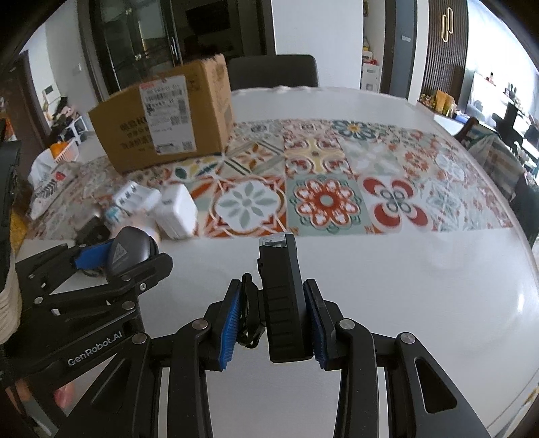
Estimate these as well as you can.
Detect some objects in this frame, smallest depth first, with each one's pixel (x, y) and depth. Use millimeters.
- white plastic box: [176, 213], 181 mm
- brown cardboard box: [186, 112], 241 mm
- patterned table runner: [315, 177], 257 mm
- black chair: [289, 70], 633 mm
- white plastic box: [370, 79], 2482 mm

